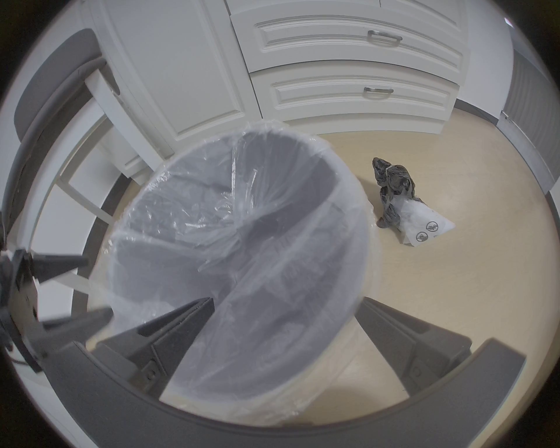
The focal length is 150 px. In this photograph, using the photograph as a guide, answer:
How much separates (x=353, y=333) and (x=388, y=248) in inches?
7.28

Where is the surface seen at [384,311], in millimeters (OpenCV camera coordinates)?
(54, 45, 62)

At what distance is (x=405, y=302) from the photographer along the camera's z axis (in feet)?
0.723

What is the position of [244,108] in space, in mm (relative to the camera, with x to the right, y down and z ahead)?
(-116, -379, 414)

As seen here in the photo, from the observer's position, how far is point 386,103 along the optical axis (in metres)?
0.365

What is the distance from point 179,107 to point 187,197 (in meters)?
0.469

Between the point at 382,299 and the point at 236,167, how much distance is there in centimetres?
32.9

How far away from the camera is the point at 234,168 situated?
16.7 centimetres

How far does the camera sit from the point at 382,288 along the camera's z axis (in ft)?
0.807

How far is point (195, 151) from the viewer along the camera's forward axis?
15.5cm

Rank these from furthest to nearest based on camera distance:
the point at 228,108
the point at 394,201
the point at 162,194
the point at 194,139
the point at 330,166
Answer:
the point at 194,139 > the point at 228,108 > the point at 394,201 > the point at 162,194 > the point at 330,166

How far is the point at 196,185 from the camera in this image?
0.557 feet

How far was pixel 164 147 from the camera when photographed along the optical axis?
48.8 centimetres

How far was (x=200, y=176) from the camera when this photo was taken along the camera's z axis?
16.8 centimetres

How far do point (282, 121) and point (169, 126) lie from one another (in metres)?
0.420

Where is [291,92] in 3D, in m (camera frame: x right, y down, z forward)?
(0.036, -0.404, 0.371)

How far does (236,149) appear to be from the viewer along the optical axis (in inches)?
6.20

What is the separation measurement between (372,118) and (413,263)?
51.3 centimetres

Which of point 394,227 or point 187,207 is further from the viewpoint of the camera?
point 394,227

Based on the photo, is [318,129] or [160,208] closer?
[160,208]

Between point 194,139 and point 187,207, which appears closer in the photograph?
point 187,207

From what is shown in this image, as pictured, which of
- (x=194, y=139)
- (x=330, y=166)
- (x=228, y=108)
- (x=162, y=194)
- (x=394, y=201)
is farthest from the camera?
(x=194, y=139)

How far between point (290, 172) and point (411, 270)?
0.318 meters
